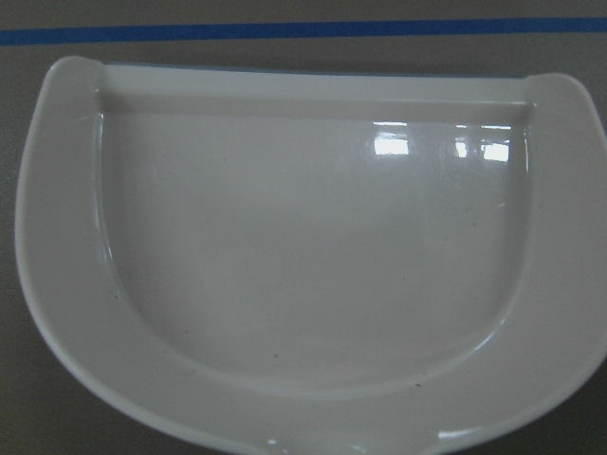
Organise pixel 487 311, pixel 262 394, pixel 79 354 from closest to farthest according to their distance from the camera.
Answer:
pixel 79 354 < pixel 262 394 < pixel 487 311

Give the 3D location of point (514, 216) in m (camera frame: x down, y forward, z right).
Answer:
(-0.007, 0.228, 0.109)

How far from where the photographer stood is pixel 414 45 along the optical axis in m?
0.249

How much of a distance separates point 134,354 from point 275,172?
108 millimetres

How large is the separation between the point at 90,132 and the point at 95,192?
0.105 ft

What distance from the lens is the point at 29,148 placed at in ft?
0.660

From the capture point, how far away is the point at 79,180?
216 millimetres

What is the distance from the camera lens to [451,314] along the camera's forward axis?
0.701 feet

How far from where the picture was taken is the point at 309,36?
248 millimetres

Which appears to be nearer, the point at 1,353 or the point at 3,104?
the point at 1,353

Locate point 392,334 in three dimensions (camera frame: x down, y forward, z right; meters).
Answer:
(0.049, 0.210, 0.042)

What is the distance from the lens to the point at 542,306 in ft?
0.679

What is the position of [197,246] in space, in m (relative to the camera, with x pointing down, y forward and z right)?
(0.008, 0.216, -0.052)

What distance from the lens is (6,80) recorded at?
0.755 ft

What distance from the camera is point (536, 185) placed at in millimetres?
231

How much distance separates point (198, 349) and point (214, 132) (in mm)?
109

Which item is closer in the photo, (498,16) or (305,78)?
(305,78)

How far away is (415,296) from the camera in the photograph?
0.215m

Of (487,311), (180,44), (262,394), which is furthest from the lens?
(180,44)

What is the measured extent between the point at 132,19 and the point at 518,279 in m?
0.247

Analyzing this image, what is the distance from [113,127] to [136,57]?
1.67 inches

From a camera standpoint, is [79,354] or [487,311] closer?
[79,354]

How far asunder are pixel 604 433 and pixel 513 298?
0.073m
